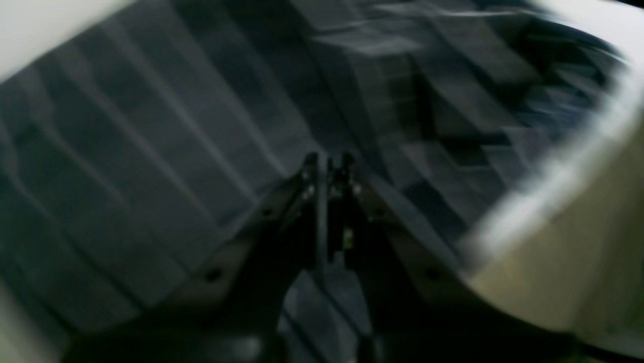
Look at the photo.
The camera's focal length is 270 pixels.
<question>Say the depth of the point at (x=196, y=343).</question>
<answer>38 mm.</answer>
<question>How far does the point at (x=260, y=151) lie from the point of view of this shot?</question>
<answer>162 mm.</answer>
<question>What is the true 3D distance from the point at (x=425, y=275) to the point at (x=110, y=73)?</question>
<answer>186 mm.</answer>
